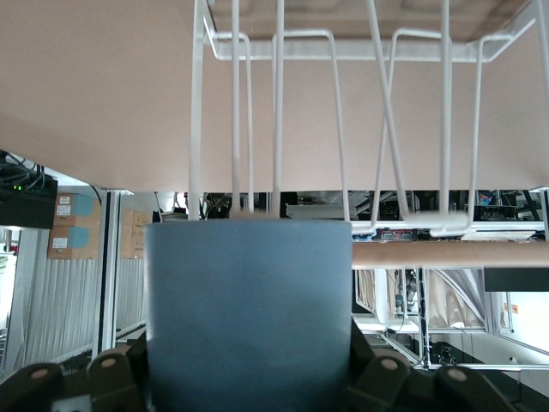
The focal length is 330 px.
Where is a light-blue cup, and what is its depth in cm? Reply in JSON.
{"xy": [249, 322], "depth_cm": 9.8}
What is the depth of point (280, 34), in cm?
22.5
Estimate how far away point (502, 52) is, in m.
0.283
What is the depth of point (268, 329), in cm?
9.9
